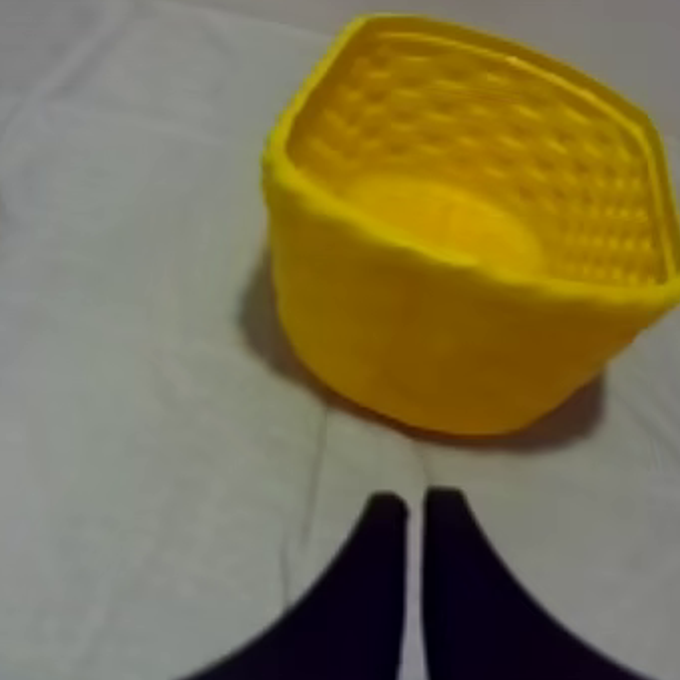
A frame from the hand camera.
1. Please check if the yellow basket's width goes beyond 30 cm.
no
